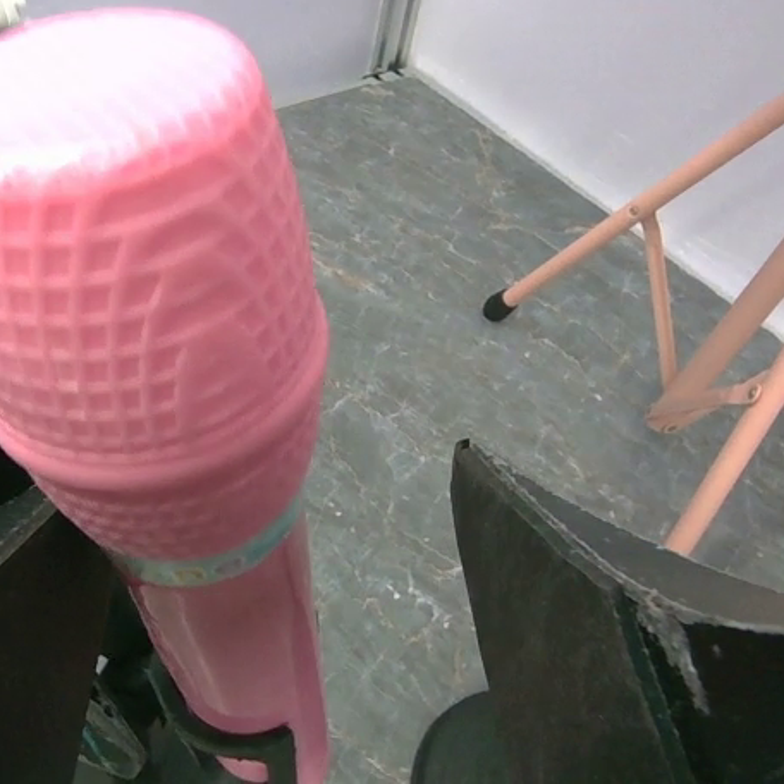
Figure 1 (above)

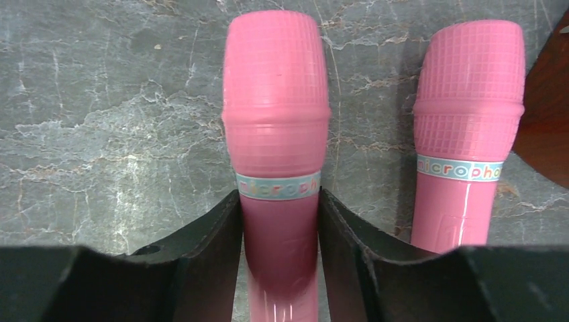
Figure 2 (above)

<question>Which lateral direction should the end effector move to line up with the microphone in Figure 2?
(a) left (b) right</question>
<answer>(b) right</answer>
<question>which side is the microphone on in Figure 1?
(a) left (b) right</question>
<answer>(a) left</answer>
